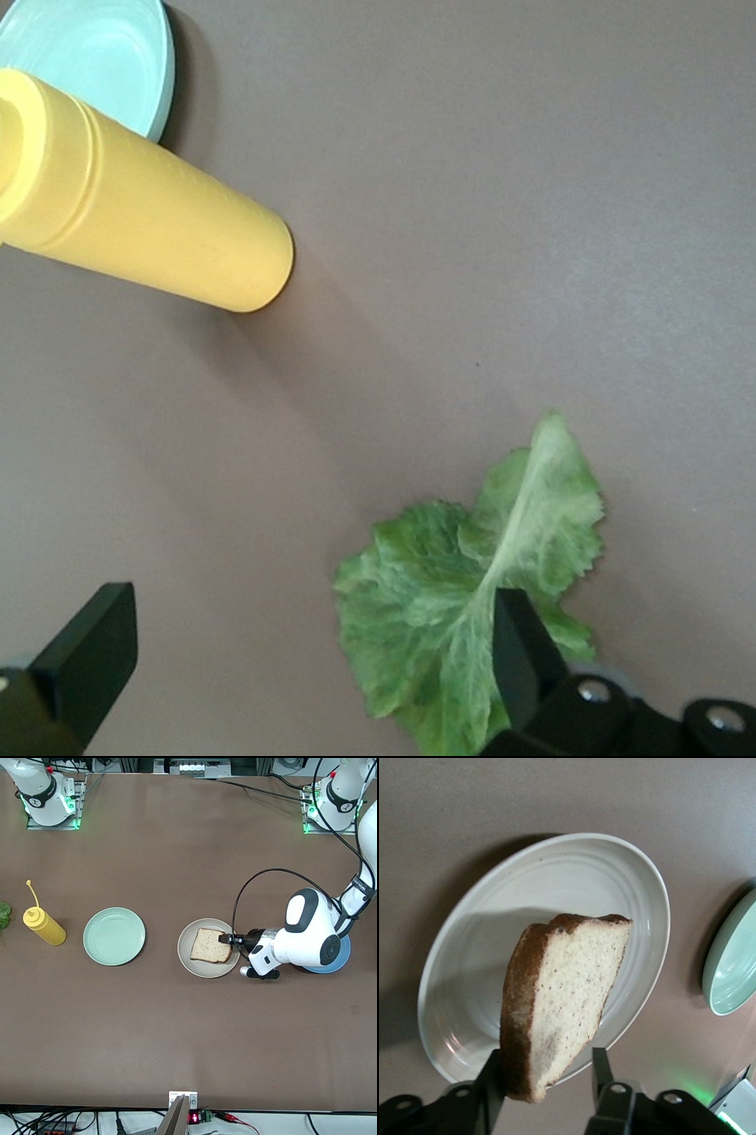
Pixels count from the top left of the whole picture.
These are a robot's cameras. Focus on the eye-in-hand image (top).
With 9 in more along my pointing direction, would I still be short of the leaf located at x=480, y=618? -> no
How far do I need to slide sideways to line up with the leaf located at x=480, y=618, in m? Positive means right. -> +0.065
